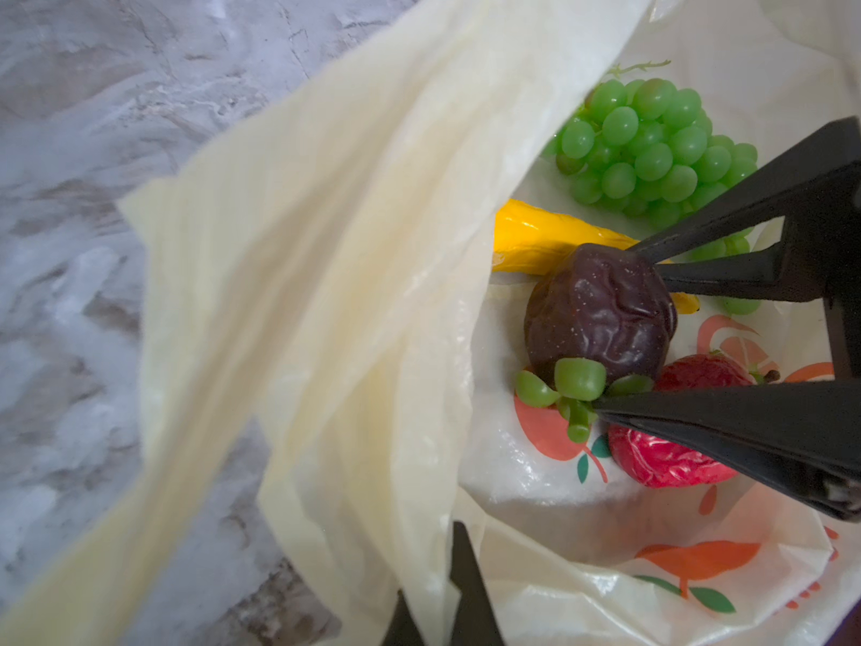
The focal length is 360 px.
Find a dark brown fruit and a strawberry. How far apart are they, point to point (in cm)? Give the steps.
Dark brown fruit: at (600, 308), depth ≈ 13.3 cm
Strawberry: at (661, 463), depth ≈ 14.0 cm
Gap in the image plane ≈ 6.2 cm
Depth gap = 14.0 - 13.3 = 0.7 cm
Straight-line distance = √(gap in the image plane² + depth gap²) = √(6.2² + 0.7²) = 6.2 cm
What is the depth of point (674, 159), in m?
0.188
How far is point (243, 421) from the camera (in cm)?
12.5
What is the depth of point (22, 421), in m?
0.109
